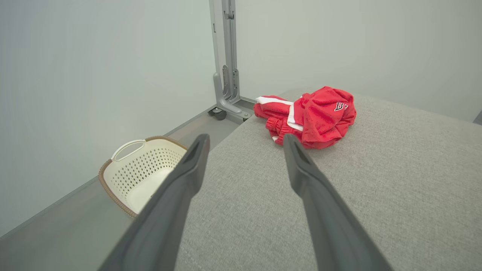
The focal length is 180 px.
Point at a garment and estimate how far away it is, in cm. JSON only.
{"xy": [317, 117], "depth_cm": 26.7}
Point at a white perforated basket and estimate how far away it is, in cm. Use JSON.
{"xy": [133, 174], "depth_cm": 64.1}
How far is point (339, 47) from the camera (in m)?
0.68
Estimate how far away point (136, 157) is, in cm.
64.8
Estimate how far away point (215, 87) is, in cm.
92.7
